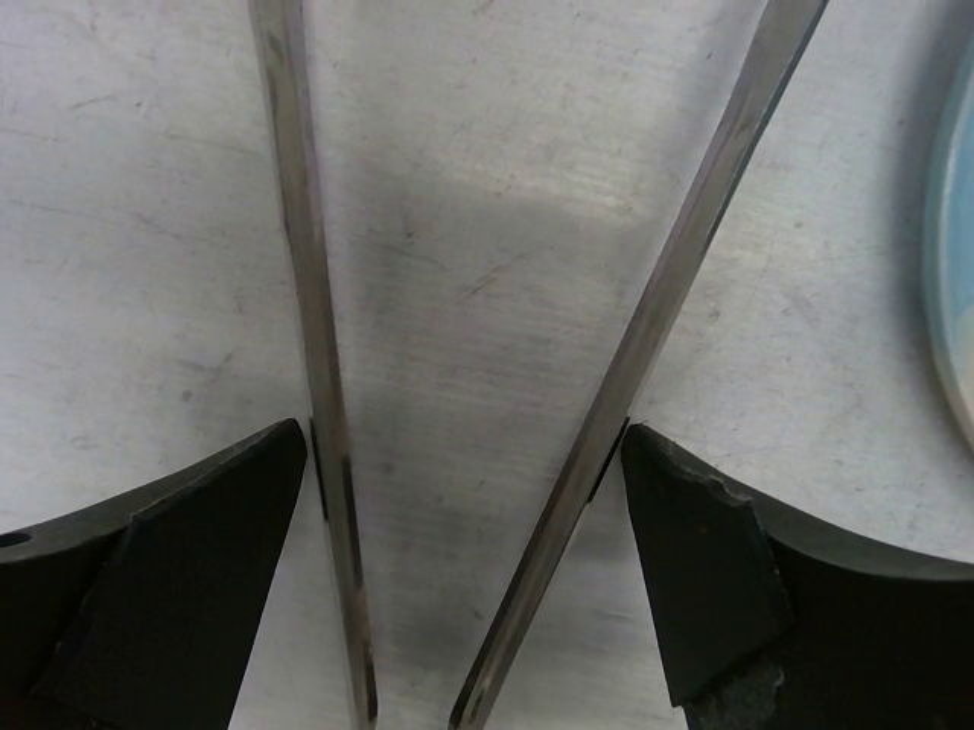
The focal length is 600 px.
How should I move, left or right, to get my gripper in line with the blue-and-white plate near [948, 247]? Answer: right
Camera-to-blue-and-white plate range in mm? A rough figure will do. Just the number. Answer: 128
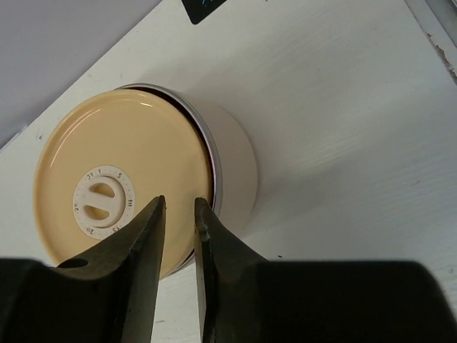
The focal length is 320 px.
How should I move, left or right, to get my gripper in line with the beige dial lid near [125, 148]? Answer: left
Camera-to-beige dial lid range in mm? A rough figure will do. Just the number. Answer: 184
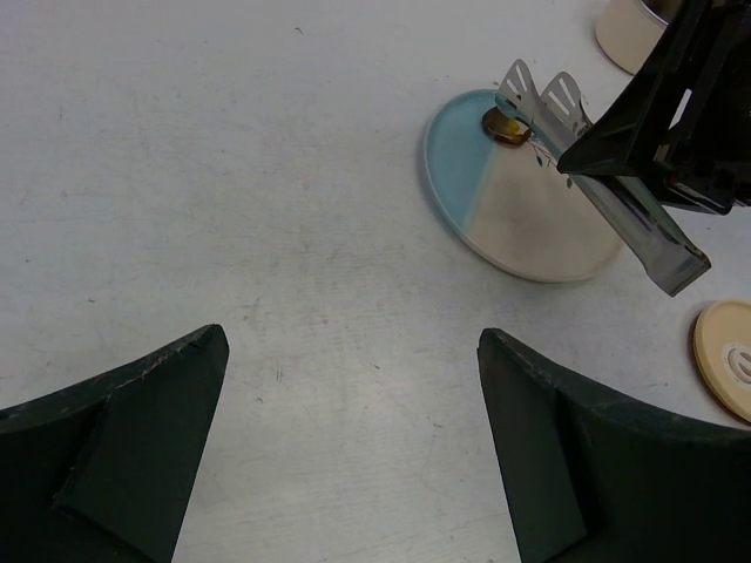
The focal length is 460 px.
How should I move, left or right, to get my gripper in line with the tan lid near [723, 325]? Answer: right
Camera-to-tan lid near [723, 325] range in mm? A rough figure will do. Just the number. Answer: 408
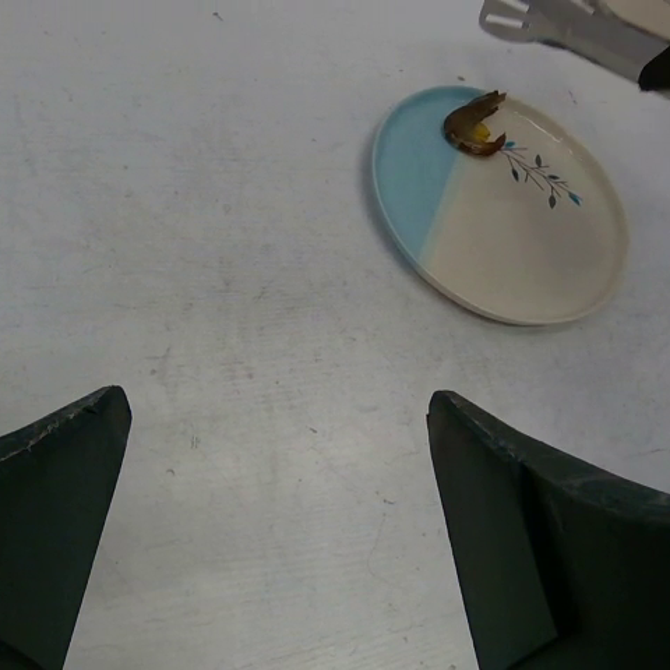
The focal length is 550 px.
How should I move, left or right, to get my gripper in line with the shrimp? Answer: right
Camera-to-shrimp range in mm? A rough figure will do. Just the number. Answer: 417
